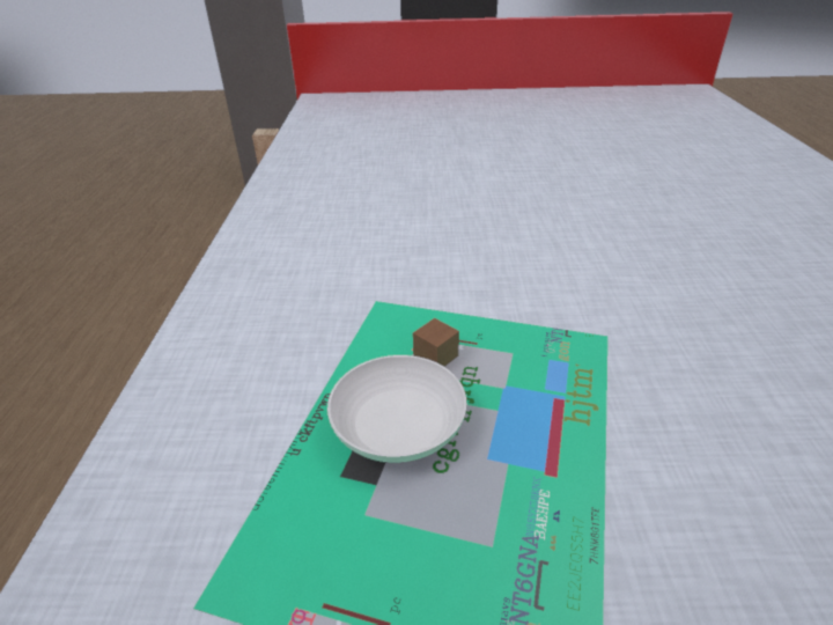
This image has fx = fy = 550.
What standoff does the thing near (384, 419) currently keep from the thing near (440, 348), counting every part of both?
0.5 inches
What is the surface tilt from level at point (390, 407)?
0°
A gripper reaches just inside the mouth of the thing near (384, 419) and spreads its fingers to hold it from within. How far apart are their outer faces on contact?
4.3 inches
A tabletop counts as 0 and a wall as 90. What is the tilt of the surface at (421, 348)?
90°
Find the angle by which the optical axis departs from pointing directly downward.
53°
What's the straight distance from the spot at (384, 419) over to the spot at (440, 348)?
3.3 inches
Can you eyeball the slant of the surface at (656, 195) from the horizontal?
0°
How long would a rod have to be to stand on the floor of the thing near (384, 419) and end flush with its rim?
0.9 inches
